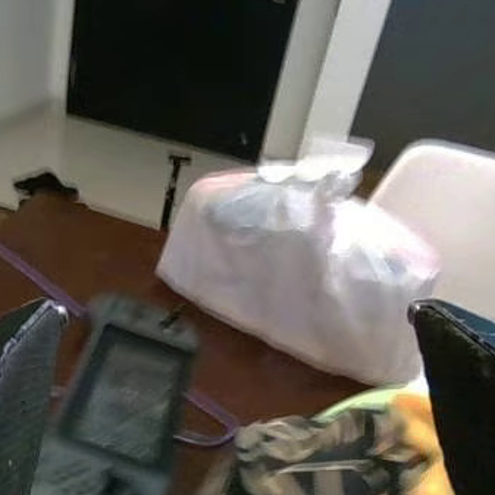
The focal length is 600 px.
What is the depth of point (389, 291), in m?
0.47
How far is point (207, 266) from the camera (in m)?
0.54
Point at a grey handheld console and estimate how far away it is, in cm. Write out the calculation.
Location: (105, 461)
Edges: (58, 411), (172, 439)
Apparent span = √((172 − 58)² + (439 − 411)²) = 117 px
True span ≈ 7.6 cm
Depth = focal length × true span ÷ apparent span = 600 × 7.6 ÷ 117 = 39.0 cm
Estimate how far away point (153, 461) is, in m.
0.37
